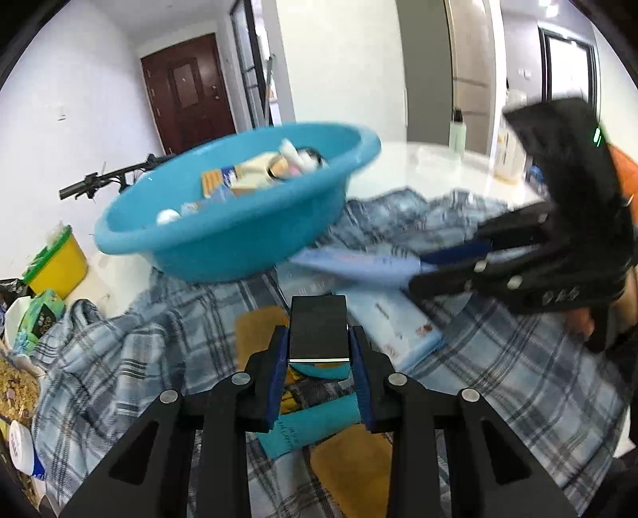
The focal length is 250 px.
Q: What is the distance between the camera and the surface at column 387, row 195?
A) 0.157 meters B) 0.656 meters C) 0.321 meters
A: C) 0.321 meters
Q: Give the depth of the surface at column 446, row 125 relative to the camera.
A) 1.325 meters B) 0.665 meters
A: A) 1.325 meters
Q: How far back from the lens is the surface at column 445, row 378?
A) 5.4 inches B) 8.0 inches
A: A) 5.4 inches
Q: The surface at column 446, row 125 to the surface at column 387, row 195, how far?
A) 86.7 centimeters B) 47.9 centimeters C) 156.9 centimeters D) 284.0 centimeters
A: C) 156.9 centimeters
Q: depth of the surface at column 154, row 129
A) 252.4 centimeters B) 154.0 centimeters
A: A) 252.4 centimeters
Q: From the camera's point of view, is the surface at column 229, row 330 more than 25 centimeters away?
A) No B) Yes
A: A) No
